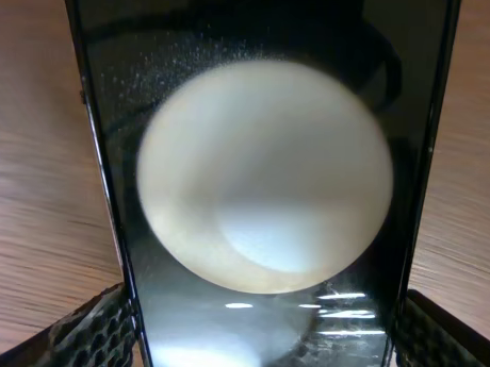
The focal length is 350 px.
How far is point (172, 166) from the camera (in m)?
0.073
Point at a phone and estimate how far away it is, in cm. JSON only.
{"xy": [151, 38], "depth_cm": 6.5}
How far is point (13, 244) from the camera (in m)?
0.101
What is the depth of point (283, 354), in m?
0.096
